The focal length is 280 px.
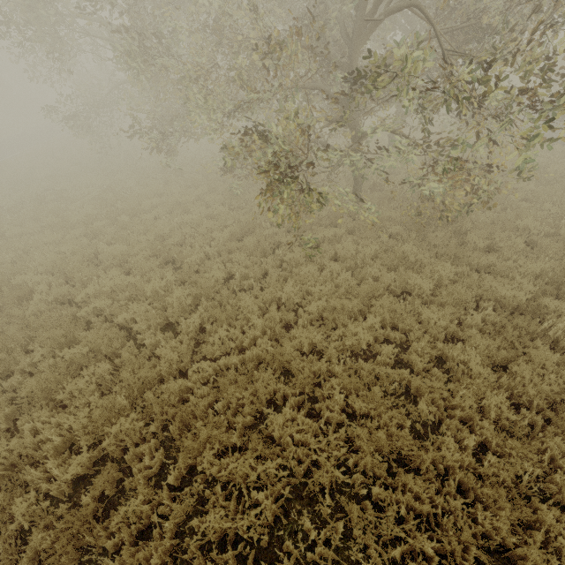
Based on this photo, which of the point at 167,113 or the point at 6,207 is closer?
the point at 167,113

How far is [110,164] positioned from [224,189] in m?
8.73

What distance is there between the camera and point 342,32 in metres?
7.59

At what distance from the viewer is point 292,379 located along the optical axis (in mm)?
5473

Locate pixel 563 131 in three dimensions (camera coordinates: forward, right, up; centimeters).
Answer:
(488, 486, 262)

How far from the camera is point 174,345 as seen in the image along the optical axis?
620 cm

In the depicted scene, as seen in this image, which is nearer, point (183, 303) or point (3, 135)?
point (183, 303)

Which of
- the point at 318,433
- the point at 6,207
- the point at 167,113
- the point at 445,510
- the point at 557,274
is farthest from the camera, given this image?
the point at 6,207

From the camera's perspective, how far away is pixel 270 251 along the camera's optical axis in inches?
340

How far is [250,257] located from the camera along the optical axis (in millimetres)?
8492

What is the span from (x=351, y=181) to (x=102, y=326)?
972 cm

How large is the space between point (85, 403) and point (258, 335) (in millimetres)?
3525

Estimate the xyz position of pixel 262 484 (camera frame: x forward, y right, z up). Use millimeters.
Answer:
(4293, -302, -3065)

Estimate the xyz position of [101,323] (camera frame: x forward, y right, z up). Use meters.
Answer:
(7.31, -4.67, -1.06)

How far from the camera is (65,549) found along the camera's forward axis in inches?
142

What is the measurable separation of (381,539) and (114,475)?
4.02 meters

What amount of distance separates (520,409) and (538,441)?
2.68 ft

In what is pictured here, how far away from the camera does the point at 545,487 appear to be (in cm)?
396

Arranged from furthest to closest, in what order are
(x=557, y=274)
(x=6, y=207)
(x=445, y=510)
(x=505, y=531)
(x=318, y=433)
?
(x=6, y=207)
(x=557, y=274)
(x=318, y=433)
(x=445, y=510)
(x=505, y=531)

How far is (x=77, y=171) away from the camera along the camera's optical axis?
53.2ft

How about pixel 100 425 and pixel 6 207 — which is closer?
pixel 100 425

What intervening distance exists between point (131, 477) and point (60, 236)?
9.58m
